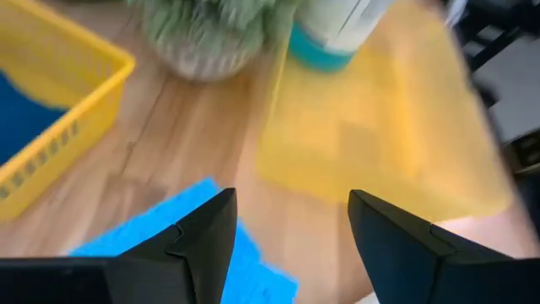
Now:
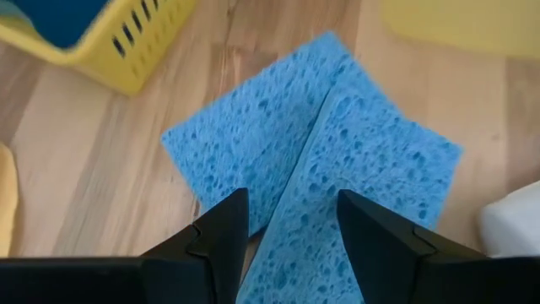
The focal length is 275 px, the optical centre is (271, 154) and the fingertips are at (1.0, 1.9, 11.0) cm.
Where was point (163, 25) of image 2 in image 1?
[63, 157]
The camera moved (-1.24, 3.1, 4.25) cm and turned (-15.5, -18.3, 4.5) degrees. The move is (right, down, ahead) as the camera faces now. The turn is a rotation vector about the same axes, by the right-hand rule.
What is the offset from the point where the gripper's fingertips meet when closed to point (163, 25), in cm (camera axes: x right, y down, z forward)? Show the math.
In image 1: (63, 157)
Lens distortion: small
With the camera's turn undone = (63, 157) rotated by (15.5, 18.3, -4.5) degrees = (172, 97)
Shift in y = 97 - 25 = 72 px
Pixels from centre = 97 - 154 = -57 px
Depth = (focal length * move down - pixels from centre * move ahead) / shift = (275 * 3.1 - (-57) * 4.25) / 72 = (852.5 - (-242.25)) / 72 = 1094.75 / 72 = 15.2 cm
Right of the camera = (x - centre x) * depth / focal length = (163 - 271) * 15.2 / 275 = -6.0 cm
Down from the camera = (y - centre y) * depth / focal length = (25 - 154) * 15.2 / 275 = -7.1 cm
From the fingertips = (right, down, depth) - fingertips = (-6.0, -7.1, 15.2) - (1.0, 1.9, 11.0) = (-7.0, -9.0, 4.2) cm
Is that point where the fingertips would close? no
